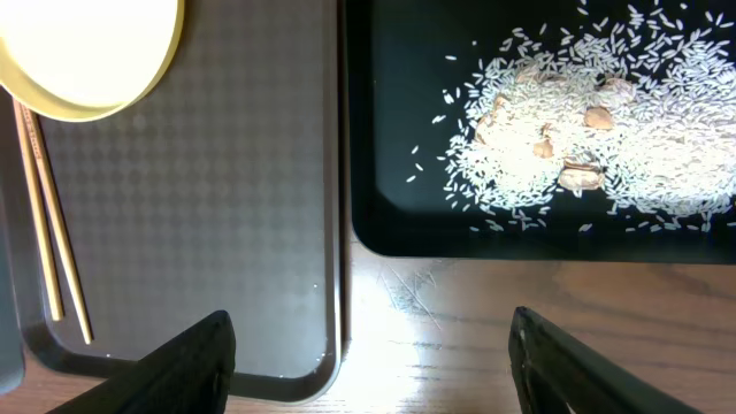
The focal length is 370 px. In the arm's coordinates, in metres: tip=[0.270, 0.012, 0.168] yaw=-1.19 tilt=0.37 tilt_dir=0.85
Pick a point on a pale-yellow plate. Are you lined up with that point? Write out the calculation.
Pale-yellow plate: at (87, 50)
Going straight down, the gripper lands at: (408, 230)
Offset right in the picture ≈ -0.255 m
Offset up in the picture ≈ 0.135 m
Picture right, in the arm's axes = (cos(yaw), sin(yaw)) = (cos(-1.19), sin(-1.19)) = (0.372, -0.928)
Picture up, in the arm's axes = (-sin(yaw), cos(yaw)) = (0.928, 0.372)
Move = offset right · picture right + offset up · picture up = -0.255 · (0.372, -0.928) + 0.135 · (0.928, 0.372) = (0.030, 0.287) m
Target = tip + move = (0.270, 0.012) + (0.030, 0.287) = (0.300, 0.299) m
Distance to move = √(0.030² + 0.287²) = 0.289 m
Lined up (within 0.02 m)? 0.289 ≥ 0.02, so no
